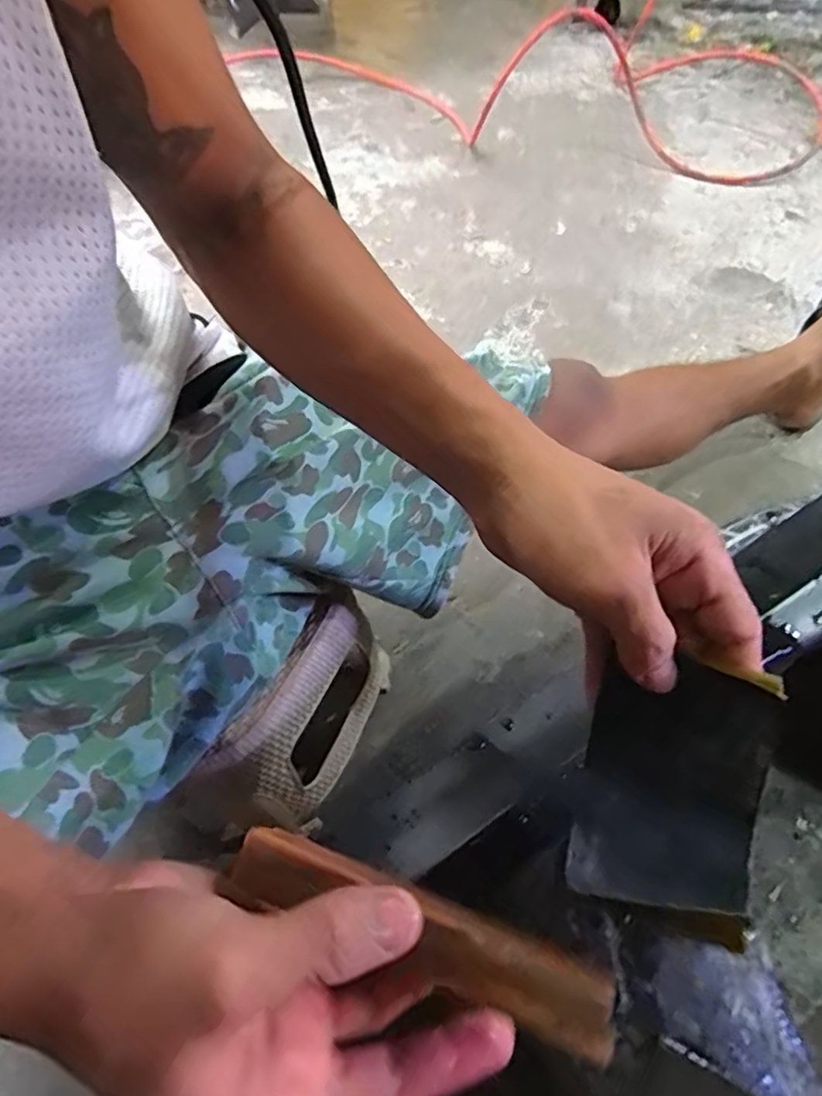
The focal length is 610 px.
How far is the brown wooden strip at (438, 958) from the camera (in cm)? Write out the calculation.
Endpoints: (231, 859), (617, 1035)
Real size ~ 14.6 cm
Size in pixels = sqrt((617 - 231)**2 + (1035 - 859)**2) = 424 px
Depth = focal length * real size / size in pixels = 610 * 14.6 / 424 = 21.0 cm
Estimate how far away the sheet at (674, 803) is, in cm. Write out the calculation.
Endpoints: (691, 658), (648, 921)
Real size ~ 11.2 cm
Size in pixels = sqrt((691 - 648)**2 + (921 - 658)**2) = 266 px
Depth = focal length * real size / size in pixels = 610 * 11.2 / 266 = 25.7 cm
